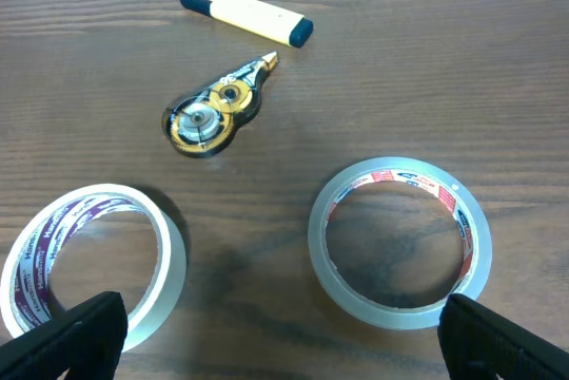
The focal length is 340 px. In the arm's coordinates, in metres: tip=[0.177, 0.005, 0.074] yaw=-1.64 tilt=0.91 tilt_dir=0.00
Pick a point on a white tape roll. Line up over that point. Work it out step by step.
White tape roll: at (93, 201)
Spot straight below the gripper: (292, 331)
Offset right in the image ≈ -0.116 m
Offset up in the image ≈ 0.068 m
Image right, in the arm's axes = (cos(yaw), sin(yaw)) = (cos(-1.64), sin(-1.64)) = (-0.069, -0.998)
Image up, in the arm's axes = (-sin(yaw), cos(yaw)) = (0.998, -0.069)
Move = offset right × image right + offset up × image up = -0.116 × (-0.069, -0.998) + 0.068 × (0.998, -0.069) = (0.076, 0.111) m
Goal = tip + move = (0.177, 0.005) + (0.076, 0.111) = (0.253, 0.116) m
Distance to move = √(0.076² + 0.111²) = 0.135 m
Lined up already (within 0.02 m)? 0.135 ≥ 0.02, so no
